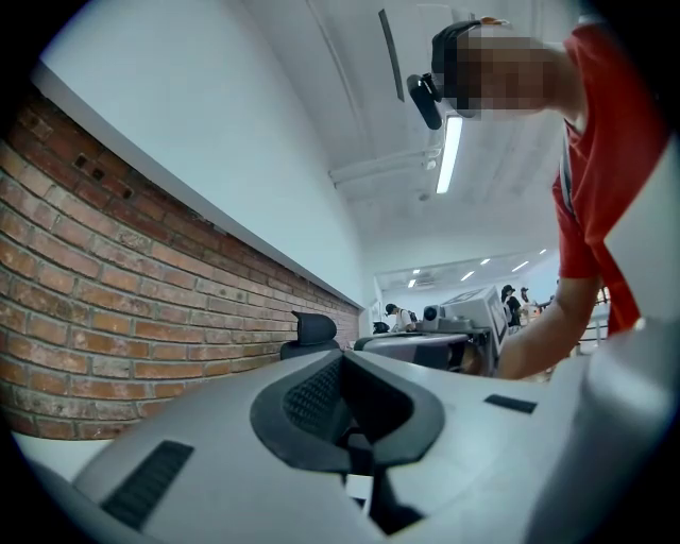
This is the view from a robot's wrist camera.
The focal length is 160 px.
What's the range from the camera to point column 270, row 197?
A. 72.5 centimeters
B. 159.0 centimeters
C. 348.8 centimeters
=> A
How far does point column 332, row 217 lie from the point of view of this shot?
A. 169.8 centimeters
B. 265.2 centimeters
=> A
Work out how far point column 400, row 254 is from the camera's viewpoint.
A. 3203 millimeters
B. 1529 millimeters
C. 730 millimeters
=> A
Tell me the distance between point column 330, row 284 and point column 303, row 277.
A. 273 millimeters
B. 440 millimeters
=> A
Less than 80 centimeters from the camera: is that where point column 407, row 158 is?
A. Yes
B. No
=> B
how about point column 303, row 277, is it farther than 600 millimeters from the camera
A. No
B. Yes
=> B
